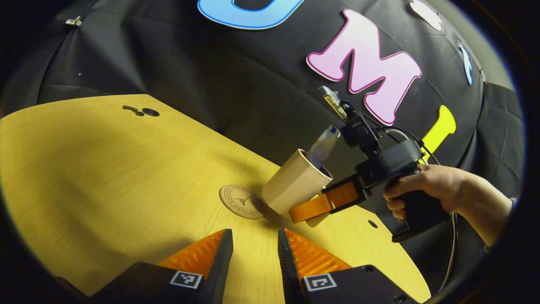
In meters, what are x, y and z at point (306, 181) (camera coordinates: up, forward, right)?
(-0.047, 0.242, 0.051)

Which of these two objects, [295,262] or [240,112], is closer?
[295,262]

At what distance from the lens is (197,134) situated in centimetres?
44.7

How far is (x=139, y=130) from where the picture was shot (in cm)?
28.9

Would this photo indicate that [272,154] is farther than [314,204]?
Yes

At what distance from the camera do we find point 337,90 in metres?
0.45

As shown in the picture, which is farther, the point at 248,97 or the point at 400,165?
the point at 248,97

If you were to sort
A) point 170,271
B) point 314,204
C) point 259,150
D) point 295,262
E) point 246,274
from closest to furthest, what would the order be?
point 170,271, point 295,262, point 246,274, point 314,204, point 259,150

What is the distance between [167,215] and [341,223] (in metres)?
0.40

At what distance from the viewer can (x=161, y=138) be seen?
0.32 meters

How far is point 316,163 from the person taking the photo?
0.871ft

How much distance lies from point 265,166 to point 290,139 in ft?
0.41

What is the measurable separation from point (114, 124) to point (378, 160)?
0.44 meters

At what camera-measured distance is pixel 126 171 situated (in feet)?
0.61

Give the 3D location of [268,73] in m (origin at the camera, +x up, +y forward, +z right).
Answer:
(0.239, 0.436, -0.001)

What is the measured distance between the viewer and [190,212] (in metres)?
0.20

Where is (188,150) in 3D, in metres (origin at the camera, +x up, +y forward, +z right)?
(0.004, 0.346, -0.170)

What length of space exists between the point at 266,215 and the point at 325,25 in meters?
0.56

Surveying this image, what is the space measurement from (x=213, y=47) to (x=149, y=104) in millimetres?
271

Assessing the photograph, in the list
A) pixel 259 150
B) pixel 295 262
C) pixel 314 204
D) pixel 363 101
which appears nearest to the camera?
pixel 295 262

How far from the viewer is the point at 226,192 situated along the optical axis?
0.28m

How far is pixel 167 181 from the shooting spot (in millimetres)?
224

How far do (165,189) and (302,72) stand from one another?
0.44m
